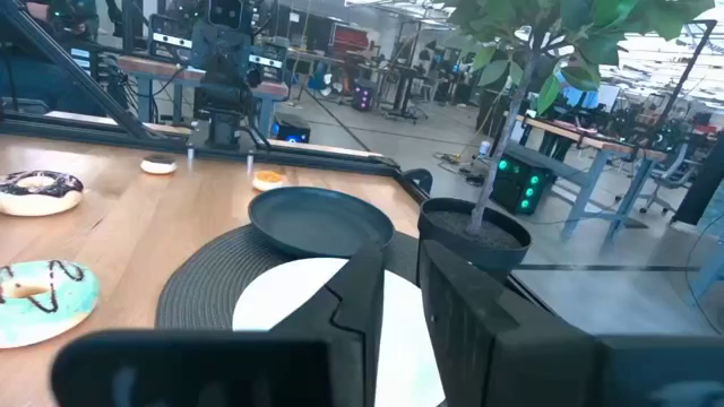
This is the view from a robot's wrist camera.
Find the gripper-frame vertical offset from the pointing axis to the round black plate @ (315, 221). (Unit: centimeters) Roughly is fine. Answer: Down by 15 centimetres.
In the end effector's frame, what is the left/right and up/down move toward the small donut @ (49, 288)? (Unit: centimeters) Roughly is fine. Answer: Left by 26 centimetres, down by 11 centimetres.
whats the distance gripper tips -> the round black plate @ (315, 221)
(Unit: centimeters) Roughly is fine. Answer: 43 centimetres.
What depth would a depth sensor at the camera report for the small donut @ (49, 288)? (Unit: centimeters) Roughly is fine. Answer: 28 centimetres.
